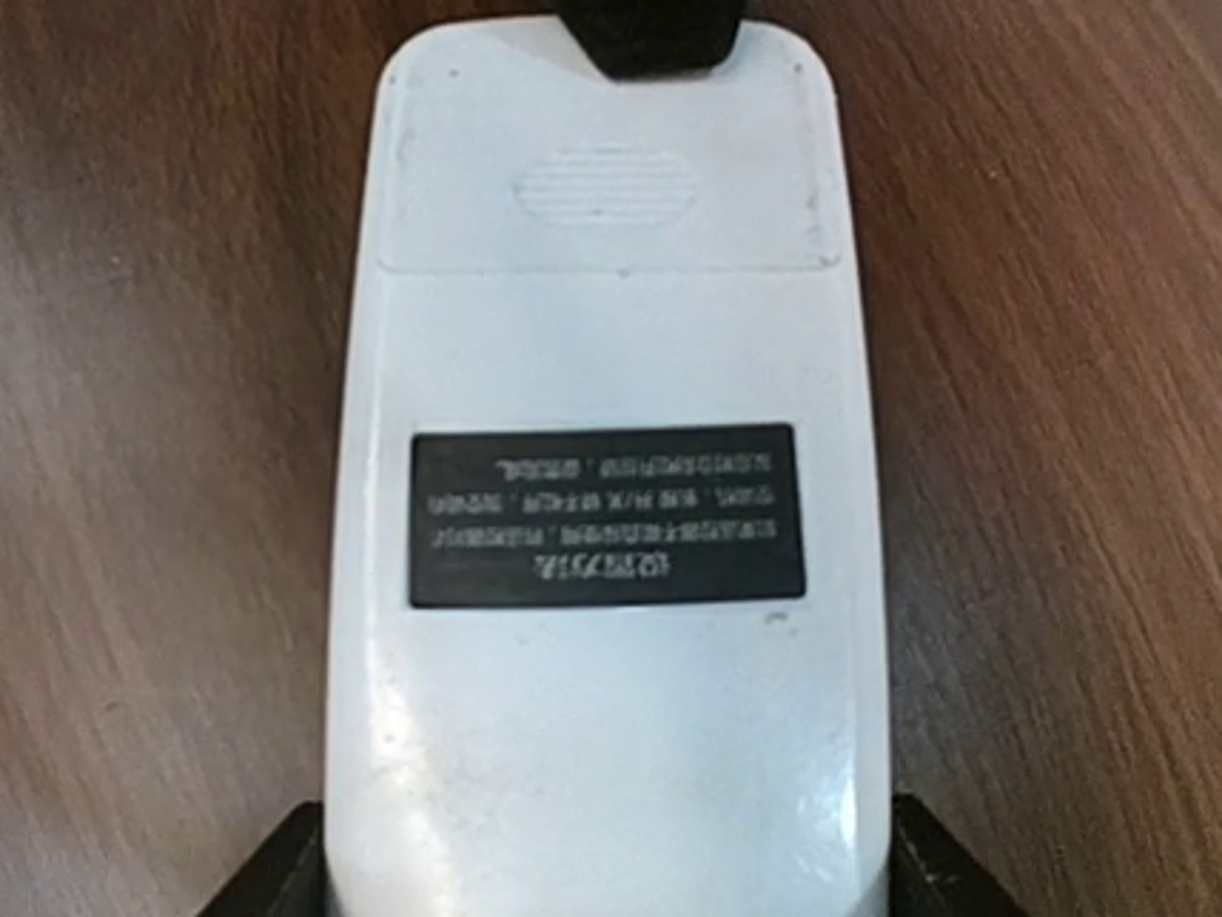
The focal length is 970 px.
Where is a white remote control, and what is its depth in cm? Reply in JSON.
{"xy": [611, 798], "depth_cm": 7.9}
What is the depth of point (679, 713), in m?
0.08
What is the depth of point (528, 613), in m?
0.09
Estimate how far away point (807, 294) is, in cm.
9.6
